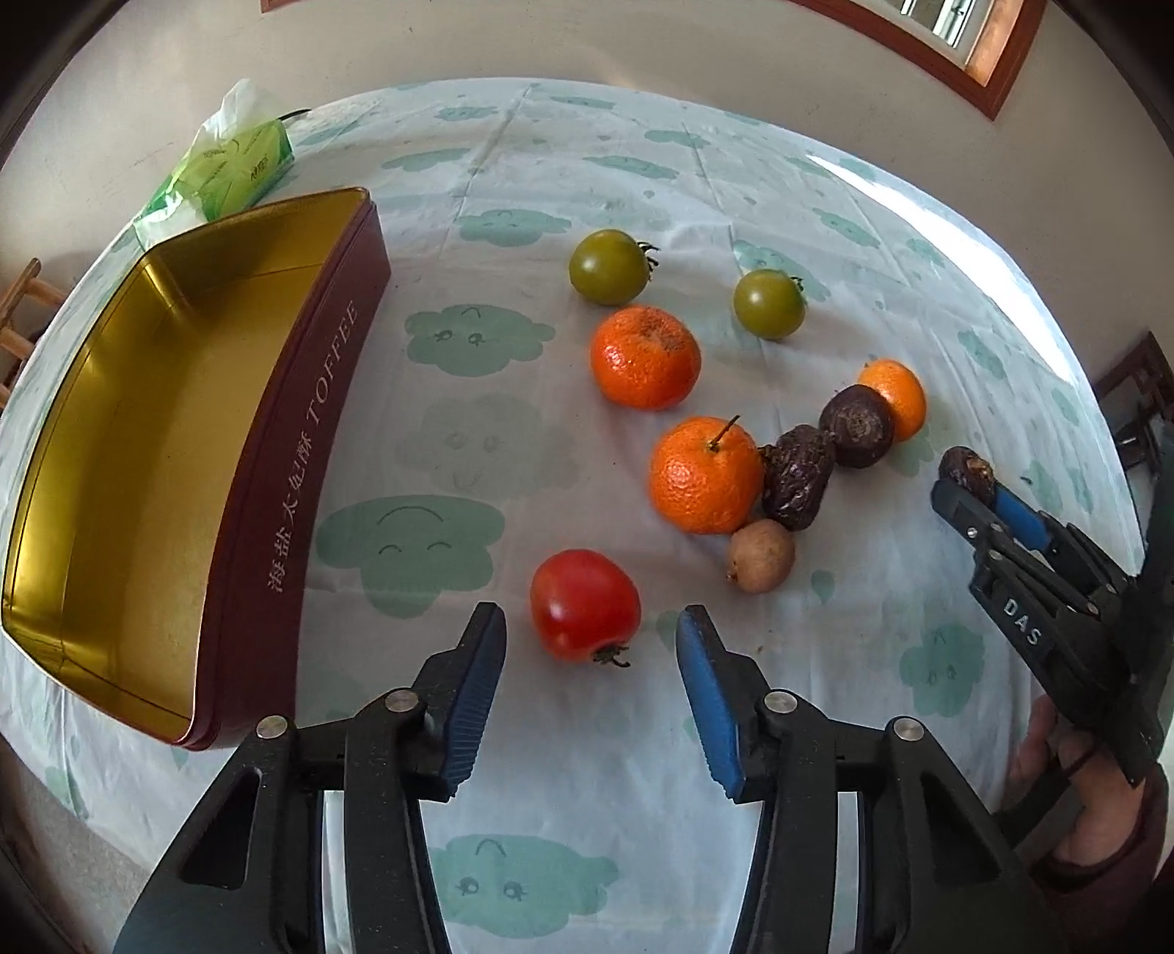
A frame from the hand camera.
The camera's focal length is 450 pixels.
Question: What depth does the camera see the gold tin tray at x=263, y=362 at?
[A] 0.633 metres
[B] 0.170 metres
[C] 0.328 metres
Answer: B

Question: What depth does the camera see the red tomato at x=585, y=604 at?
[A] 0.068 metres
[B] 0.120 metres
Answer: B

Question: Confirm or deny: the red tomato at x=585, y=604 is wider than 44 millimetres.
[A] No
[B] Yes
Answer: A

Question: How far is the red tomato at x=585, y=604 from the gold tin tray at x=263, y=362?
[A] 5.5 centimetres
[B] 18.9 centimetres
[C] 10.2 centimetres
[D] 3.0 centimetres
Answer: B

